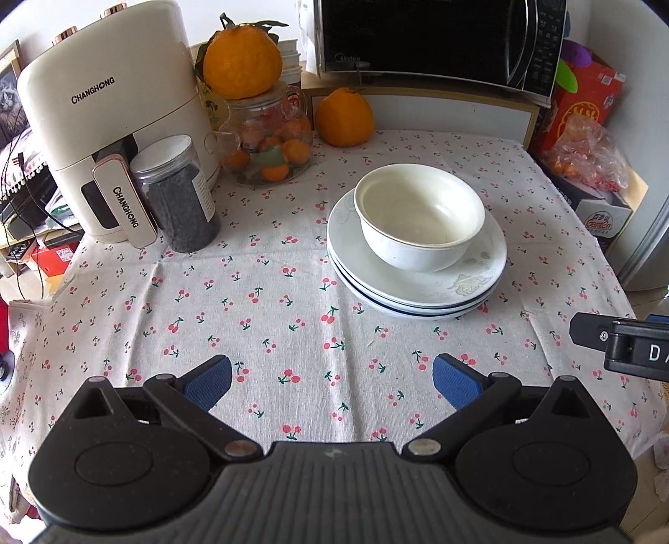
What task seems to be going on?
Stacking or unstacking dishes
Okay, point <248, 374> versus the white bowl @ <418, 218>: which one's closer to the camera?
Pretty sure it's point <248, 374>.
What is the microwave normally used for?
Heating food
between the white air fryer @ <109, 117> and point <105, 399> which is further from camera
The white air fryer @ <109, 117> is deeper.
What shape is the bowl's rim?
The bowl's rim is round.
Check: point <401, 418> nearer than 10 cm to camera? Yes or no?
no
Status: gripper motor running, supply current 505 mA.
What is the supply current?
The supply current is 505 mA.
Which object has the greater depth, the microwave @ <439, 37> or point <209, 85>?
That would be the microwave @ <439, 37>.
